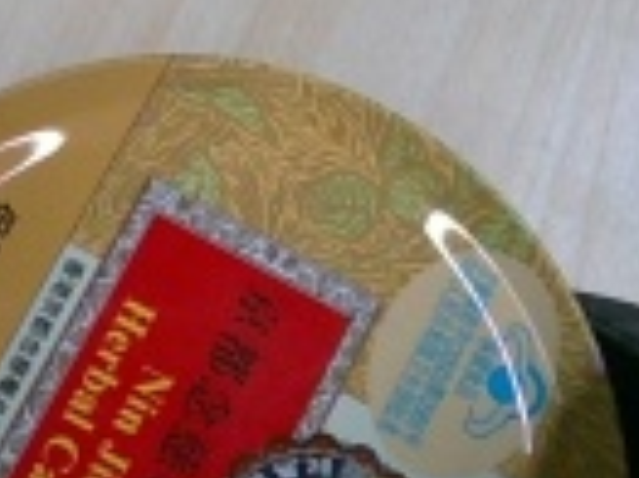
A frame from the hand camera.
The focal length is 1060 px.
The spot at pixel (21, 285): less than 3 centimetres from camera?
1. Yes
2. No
2
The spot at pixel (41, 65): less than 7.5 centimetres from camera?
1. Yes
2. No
2
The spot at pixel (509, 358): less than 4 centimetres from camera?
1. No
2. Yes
1
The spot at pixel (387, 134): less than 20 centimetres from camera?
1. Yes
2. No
1
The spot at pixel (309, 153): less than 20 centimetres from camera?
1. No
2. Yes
2
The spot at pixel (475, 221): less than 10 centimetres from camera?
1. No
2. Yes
2
